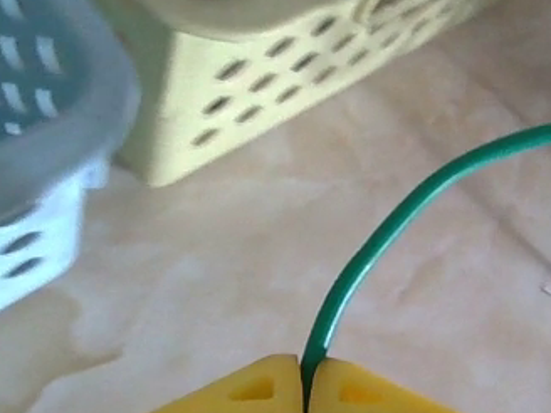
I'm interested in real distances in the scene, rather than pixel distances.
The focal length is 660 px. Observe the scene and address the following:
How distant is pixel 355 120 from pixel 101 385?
11.4cm

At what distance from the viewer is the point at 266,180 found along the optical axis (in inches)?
7.95

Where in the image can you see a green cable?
[508, 146]

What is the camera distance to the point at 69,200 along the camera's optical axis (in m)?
0.132

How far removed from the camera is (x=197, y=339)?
0.576 ft

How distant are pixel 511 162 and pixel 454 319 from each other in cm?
6.7

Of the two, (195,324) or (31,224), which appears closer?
(31,224)

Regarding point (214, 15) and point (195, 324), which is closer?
point (214, 15)

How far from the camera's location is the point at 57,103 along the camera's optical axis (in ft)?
0.418

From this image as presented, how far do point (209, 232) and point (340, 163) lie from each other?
0.163 ft

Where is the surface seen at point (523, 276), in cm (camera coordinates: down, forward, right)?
(2.2, 20.9, 7.9)

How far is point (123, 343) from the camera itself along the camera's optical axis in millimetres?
171

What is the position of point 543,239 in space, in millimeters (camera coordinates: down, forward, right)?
(11, 218, 89)

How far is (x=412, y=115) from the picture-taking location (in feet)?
0.748

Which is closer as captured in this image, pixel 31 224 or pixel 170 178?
pixel 31 224

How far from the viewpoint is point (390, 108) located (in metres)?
0.227

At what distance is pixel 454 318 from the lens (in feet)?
0.646
